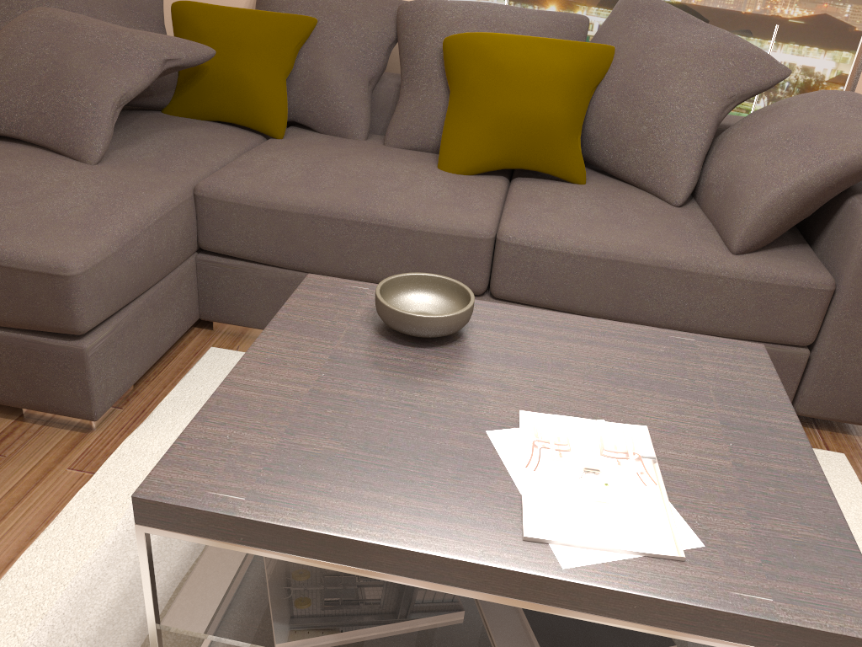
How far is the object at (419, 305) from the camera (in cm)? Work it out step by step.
Edge pixels: (375, 304), (474, 304)
Actual size ≈ 22.0 cm
Size in the image = 474 - 375 = 99 px
Focal length ≈ 750 px
Distance from the camera = focal length · actual size / size in the image = 750 · 22.0 / 99 = 166.7 cm
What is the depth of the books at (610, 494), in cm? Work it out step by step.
Edge pixels: (522, 497), (668, 497)
Actual size ≈ 24.5 cm
Size in the image = 668 - 522 = 146 px
Distance from the camera = focal length · actual size / size in the image = 750 · 24.5 / 146 = 125.9 cm
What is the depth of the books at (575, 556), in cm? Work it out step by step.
Edge pixels: (486, 434), (703, 545)
Actual size ≈ 40.6 cm
Size in the image = √((703 - 486)² + (545 - 434)²) = 244 px
Distance from the camera = focal length · actual size / size in the image = 750 · 40.6 / 244 = 124.8 cm
